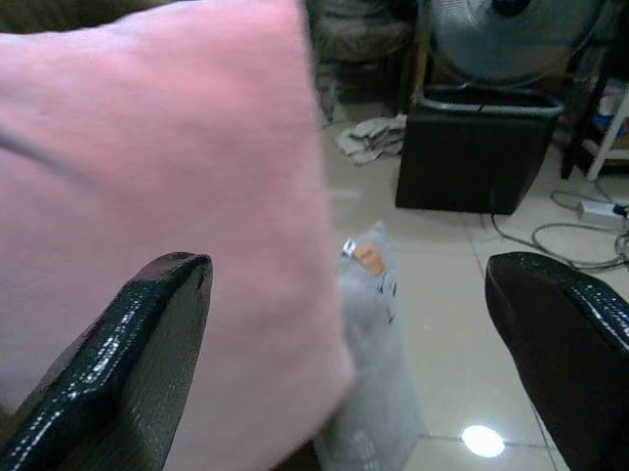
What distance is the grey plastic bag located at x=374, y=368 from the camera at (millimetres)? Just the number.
567
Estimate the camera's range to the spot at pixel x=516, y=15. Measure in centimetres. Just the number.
101.9
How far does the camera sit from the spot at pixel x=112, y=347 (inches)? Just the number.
2.5
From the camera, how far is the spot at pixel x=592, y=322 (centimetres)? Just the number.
6.8
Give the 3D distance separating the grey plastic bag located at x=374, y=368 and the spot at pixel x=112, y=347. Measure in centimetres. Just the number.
54.2
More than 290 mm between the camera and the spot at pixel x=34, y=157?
no
